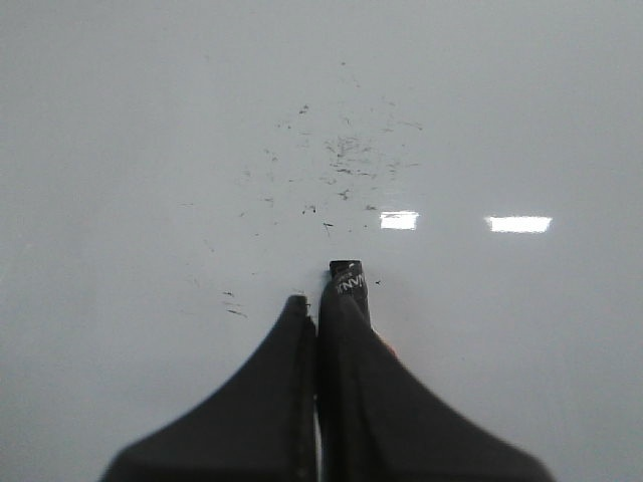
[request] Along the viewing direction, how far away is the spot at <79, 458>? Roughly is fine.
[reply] approximately 0.33 m
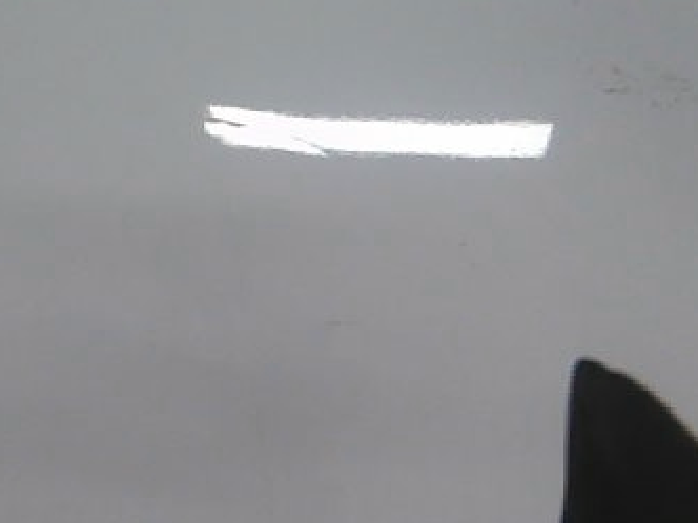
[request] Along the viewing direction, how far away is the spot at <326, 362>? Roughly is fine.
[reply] approximately 0.38 m
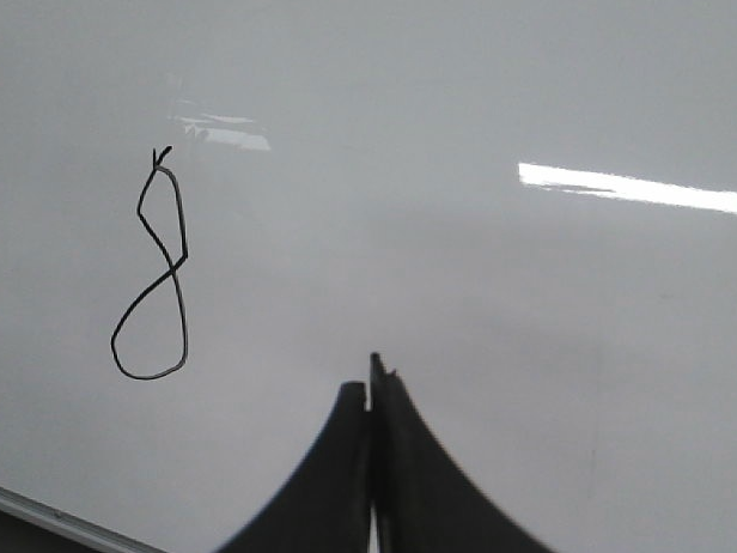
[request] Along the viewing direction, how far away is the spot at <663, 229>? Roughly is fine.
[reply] approximately 0.30 m
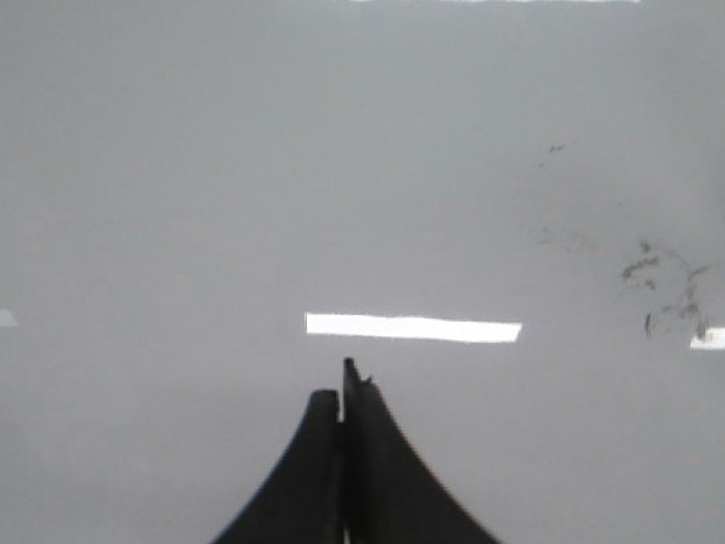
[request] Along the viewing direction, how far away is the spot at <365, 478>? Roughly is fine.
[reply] approximately 0.09 m
